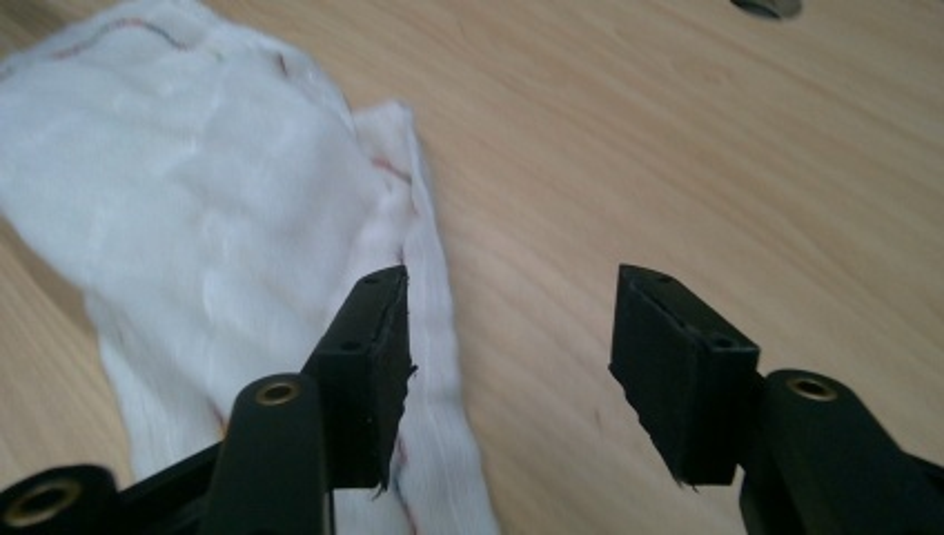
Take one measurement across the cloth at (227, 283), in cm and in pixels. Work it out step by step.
Actual span ≈ 13.2 cm
Opposite edges: (88, 310), (436, 243)
Span in the image = √((436 − 88)² + (310 − 243)²) = 354 px
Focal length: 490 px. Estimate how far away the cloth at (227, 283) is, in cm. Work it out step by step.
Depth = focal length × actual span ÷ span in the image = 490 × 13.2 ÷ 354 = 18.3 cm
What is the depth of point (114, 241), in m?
0.184
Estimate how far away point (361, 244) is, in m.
0.199
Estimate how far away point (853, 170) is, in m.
0.237
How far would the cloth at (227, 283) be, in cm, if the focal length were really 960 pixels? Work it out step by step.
Depth = focal length × actual span ÷ span in the image = 960 × 13.2 ÷ 354 = 35.8 cm
